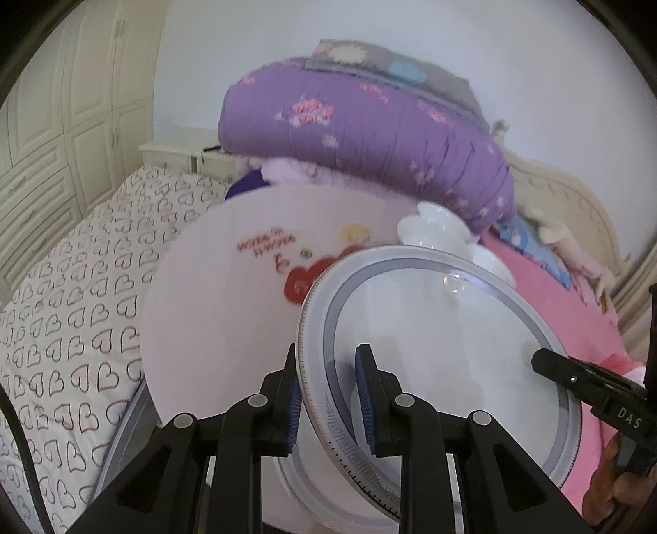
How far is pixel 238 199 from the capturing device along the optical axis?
1.451 feet

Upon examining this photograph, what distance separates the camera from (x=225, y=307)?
296mm

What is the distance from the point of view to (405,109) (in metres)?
0.628

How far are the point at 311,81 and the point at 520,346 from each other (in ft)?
2.828

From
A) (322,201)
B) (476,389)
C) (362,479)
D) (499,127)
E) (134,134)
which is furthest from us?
(134,134)

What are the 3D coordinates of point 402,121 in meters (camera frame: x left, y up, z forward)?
(-0.222, 0.473, 0.615)

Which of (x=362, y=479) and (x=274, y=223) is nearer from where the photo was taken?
(x=362, y=479)

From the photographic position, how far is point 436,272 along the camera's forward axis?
18.3cm

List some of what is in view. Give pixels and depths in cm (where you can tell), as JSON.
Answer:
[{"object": "round pink table", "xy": [230, 311], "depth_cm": 29.4}, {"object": "heart-print sheet", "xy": [74, 320]}]

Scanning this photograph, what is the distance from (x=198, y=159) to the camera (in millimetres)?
1115

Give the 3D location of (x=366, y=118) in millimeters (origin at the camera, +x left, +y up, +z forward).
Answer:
(-114, 468, 614)

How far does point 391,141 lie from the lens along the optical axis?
24.55 inches

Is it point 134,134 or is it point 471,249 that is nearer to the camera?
point 471,249

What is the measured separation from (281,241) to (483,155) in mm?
694

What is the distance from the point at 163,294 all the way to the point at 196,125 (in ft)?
5.322

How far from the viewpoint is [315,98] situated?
0.614 meters

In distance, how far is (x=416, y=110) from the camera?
63.8 cm

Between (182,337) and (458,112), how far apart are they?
3.533 feet
